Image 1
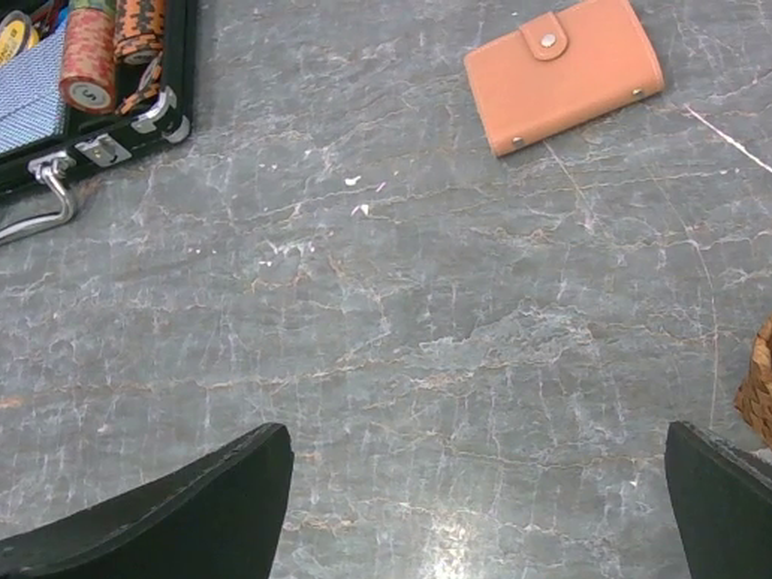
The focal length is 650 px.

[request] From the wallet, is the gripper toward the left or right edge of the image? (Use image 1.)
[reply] left
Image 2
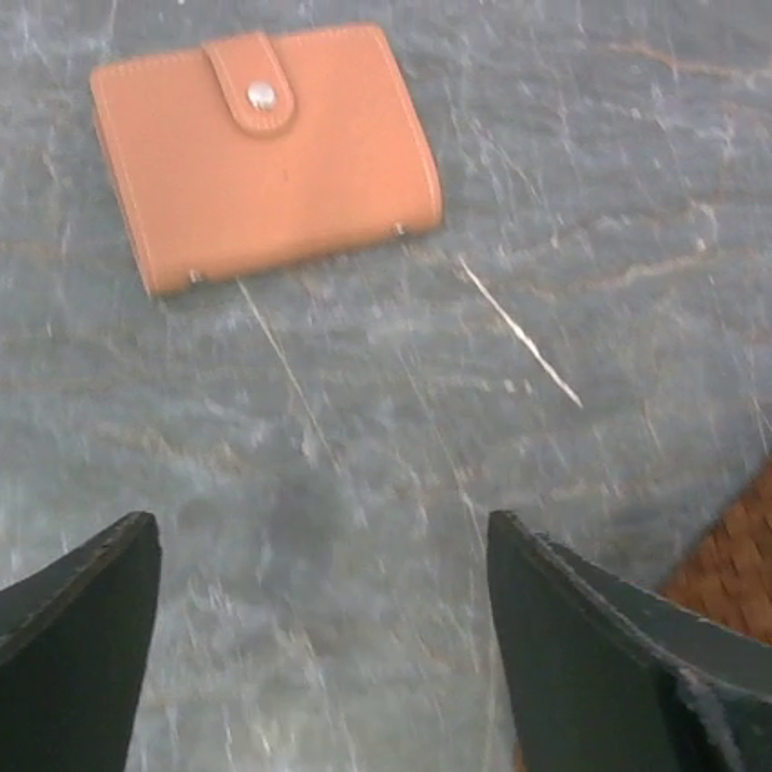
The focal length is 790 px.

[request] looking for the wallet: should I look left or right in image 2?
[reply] left
